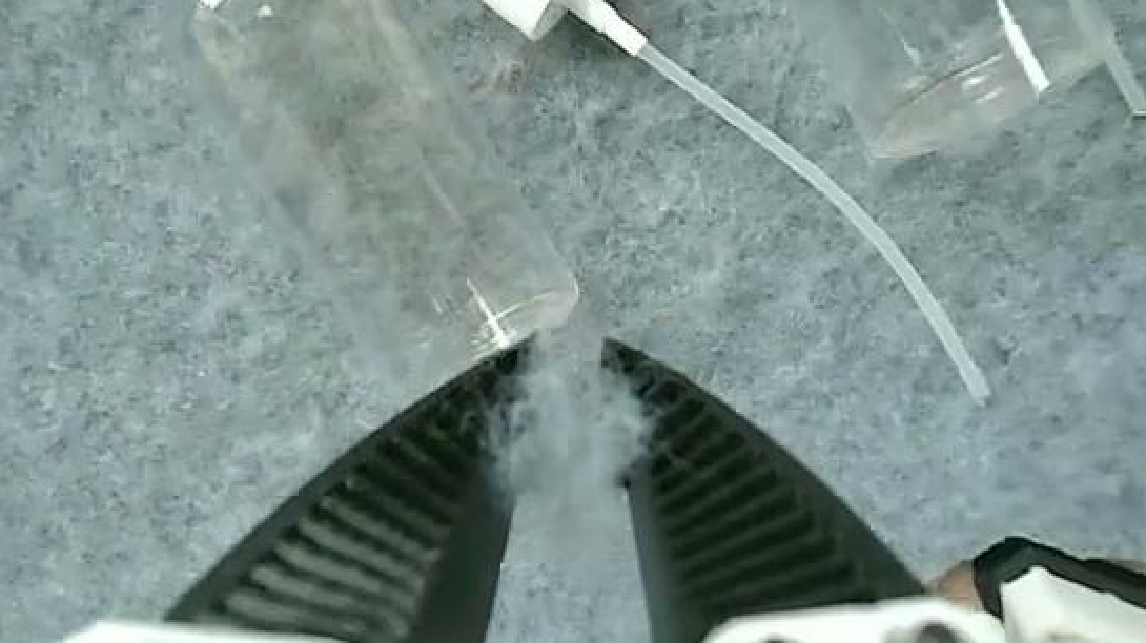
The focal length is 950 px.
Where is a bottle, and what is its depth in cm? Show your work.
Location: (364, 148)
Opposite edges: (242, 154), (419, 48)
Size in the image = sqrt((419 - 242)**2 + (154 - 48)**2) = 206 px
Real size ~ 4.7 cm
Depth = focal length * real size / size in the image = 950 * 4.7 / 206 = 21.7 cm
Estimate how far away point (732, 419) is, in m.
0.114
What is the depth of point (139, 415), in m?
0.228
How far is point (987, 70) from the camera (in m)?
0.182
